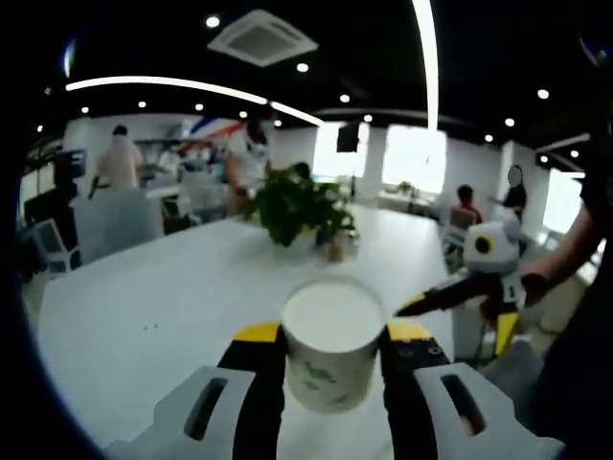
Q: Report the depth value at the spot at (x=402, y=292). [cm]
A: 57.5 cm.
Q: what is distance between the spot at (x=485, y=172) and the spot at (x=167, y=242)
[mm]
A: 6036 mm.
